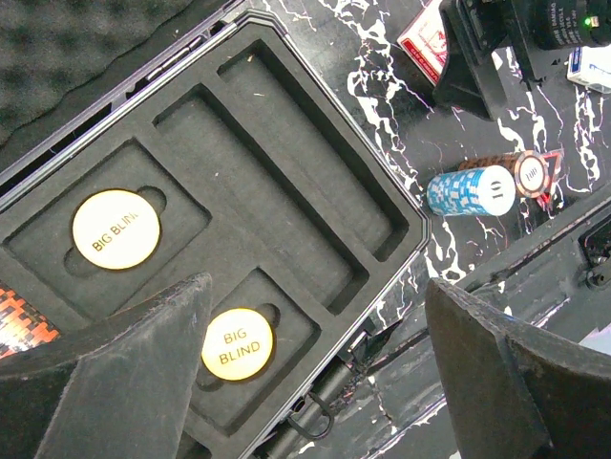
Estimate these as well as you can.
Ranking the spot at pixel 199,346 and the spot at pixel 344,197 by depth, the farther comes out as the spot at pixel 344,197.
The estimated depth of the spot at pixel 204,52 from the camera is 25.6 cm.
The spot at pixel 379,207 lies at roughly 32.3 cm from the camera.
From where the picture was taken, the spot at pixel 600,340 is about 46.9 cm away.
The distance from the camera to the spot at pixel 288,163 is 27.5 cm.
